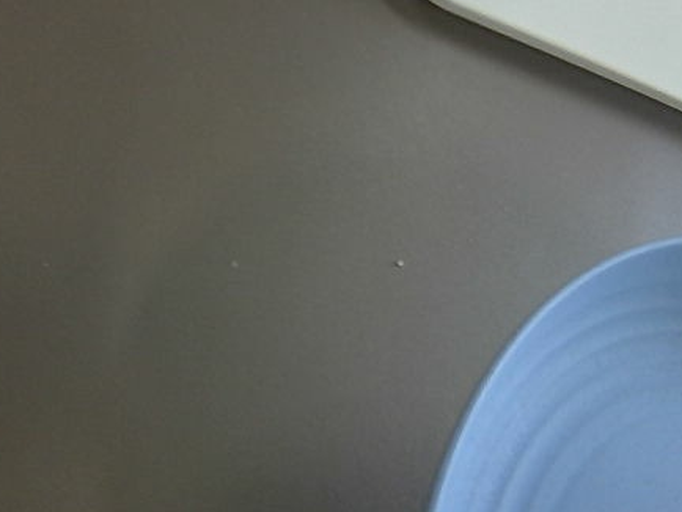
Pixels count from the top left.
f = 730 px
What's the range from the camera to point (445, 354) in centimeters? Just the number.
28.7
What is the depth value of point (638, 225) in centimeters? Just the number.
34.2
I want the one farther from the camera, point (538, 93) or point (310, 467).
point (538, 93)
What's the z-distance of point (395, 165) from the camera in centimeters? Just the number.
29.9
